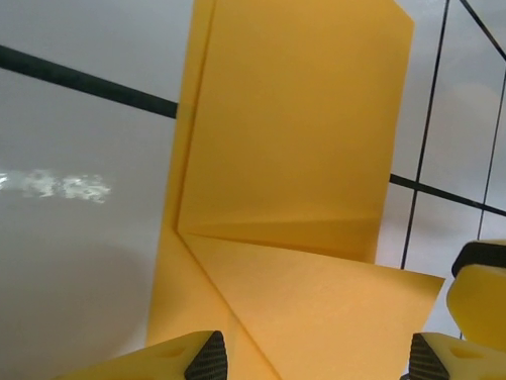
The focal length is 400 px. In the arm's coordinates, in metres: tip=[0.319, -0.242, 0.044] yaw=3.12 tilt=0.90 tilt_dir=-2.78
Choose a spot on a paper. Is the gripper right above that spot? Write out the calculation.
Paper: pixel (295, 162)
Spot straight below the gripper: (227, 309)
Gap right in the image ≈ 0.029 m
Gap up in the image ≈ 0.041 m
Image right, in the arm's axes = (cos(yaw), sin(yaw)) = (cos(3.12), sin(3.12)) = (-1.000, 0.022)
Image up, in the arm's axes = (-sin(yaw), cos(yaw)) = (-0.022, -1.000)
Move = gap right × image right + gap up × image up = 0.029 × (-1.000, 0.022) + 0.041 × (-0.022, -1.000) = (-0.030, -0.040) m
Goal = tip + move = (0.319, -0.242) + (-0.030, -0.040) = (0.289, -0.282) m
Length of the move = √((-0.030)² + (-0.040)²) = 0.050 m
Lined up (within 0.02 m)? 0.050 ≥ 0.02, so no
